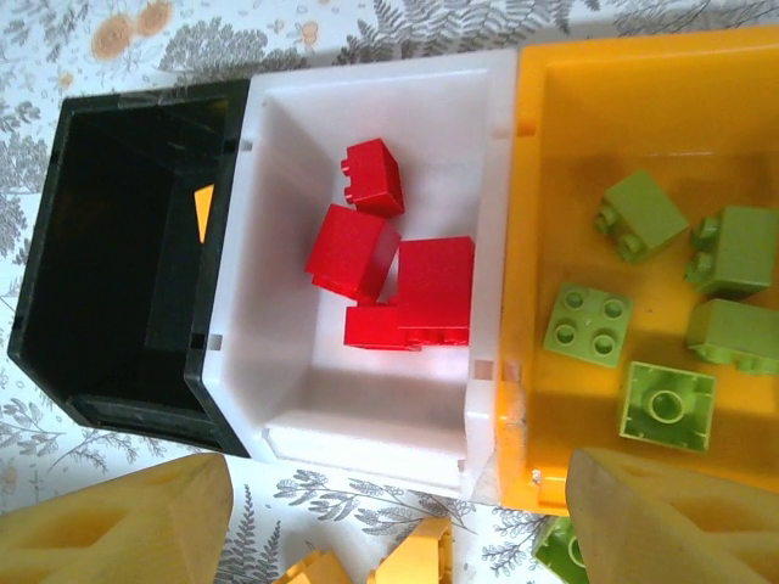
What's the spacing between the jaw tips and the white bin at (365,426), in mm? 134 mm
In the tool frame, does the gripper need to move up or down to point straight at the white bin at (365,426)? down
